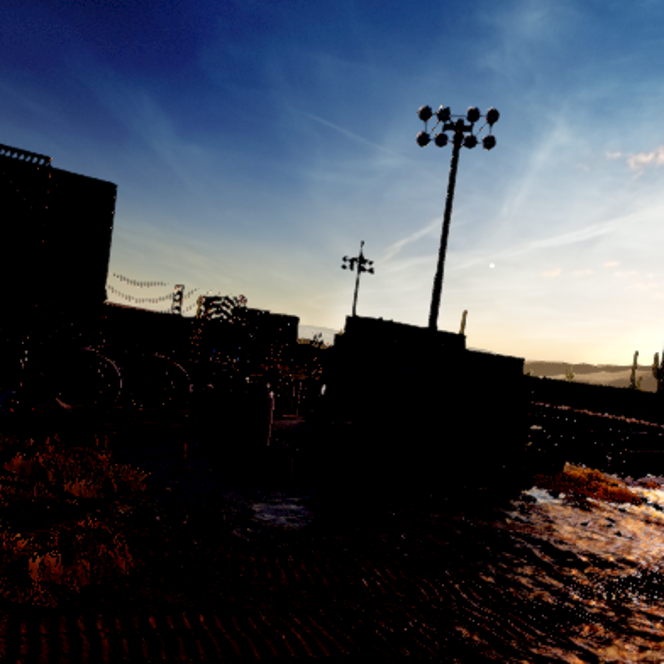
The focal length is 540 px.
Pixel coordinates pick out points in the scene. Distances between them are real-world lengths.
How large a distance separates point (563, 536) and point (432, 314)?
1253 cm

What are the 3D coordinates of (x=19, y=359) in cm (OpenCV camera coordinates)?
(-1691, 173, 3027)

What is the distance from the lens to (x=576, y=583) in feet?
20.7

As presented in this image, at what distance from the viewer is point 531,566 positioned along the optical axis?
669 cm

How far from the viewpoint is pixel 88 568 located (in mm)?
5006

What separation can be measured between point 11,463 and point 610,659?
870cm

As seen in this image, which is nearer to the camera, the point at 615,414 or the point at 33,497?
the point at 33,497

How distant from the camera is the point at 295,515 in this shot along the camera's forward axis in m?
7.85

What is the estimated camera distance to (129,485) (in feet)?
26.4

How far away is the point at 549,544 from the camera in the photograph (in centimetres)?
731

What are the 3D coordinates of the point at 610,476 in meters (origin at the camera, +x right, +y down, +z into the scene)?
(7.61, 4.01, 14.15)

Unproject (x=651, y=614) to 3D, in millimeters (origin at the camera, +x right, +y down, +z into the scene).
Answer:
(3503, 3114, 5548)

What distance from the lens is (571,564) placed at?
270 inches

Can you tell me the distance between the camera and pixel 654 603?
19.3ft

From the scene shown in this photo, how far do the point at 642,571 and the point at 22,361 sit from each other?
3151 cm

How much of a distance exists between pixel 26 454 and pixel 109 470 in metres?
1.52

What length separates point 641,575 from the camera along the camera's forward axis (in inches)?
264

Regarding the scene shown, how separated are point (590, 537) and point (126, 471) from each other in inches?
290

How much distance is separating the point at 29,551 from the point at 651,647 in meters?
6.40
